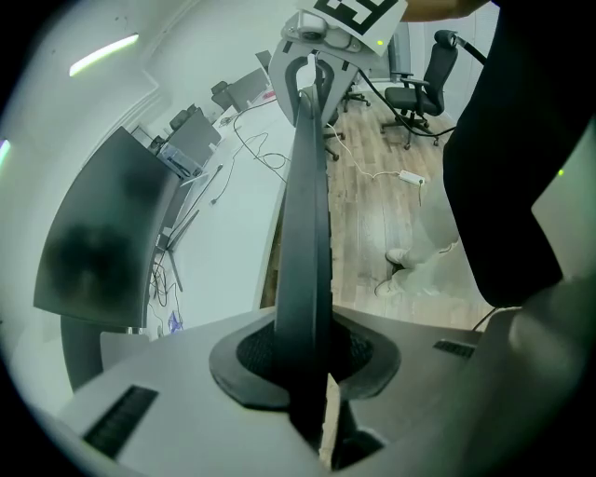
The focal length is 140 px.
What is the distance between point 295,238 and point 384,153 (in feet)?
5.296

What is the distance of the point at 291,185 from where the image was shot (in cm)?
9.6

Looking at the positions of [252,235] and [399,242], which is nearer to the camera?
[252,235]

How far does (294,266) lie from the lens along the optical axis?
75 millimetres

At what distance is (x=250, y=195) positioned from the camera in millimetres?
426

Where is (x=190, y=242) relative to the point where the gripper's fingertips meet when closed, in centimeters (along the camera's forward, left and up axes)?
(35.9, 42.6, 3.1)

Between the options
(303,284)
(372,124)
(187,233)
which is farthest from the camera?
(372,124)

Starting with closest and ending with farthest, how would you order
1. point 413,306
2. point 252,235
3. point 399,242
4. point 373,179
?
point 252,235 < point 413,306 < point 399,242 < point 373,179

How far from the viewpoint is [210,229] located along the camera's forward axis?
0.444 meters

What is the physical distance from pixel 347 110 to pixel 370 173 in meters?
1.400

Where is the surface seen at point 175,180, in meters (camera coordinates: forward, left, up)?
(0.483, 0.544, 0.251)

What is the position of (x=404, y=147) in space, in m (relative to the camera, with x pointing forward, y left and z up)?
(1.084, -1.074, 0.904)

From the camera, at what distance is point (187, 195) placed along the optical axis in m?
0.636

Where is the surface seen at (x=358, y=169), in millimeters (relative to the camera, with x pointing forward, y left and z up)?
(1204, -566, 644)

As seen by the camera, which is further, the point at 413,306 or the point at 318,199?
the point at 413,306

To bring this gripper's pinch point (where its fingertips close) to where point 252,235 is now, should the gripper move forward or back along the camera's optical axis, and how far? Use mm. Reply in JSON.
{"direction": "forward", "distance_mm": 251}

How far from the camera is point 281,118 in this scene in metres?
0.581

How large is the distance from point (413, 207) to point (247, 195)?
1172mm

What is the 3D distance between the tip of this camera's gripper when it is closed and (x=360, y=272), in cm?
94.4

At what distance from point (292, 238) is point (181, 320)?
0.560m

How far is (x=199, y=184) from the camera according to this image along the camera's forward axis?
0.625 metres

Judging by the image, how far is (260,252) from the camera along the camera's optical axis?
0.333m

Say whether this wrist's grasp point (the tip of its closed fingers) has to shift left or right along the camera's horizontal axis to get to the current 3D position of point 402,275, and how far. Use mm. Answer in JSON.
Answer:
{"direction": "right", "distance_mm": 588}

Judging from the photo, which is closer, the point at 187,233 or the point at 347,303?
the point at 187,233

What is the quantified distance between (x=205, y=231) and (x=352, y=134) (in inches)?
71.09

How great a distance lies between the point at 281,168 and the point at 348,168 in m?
1.081

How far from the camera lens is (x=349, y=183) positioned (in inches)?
46.55
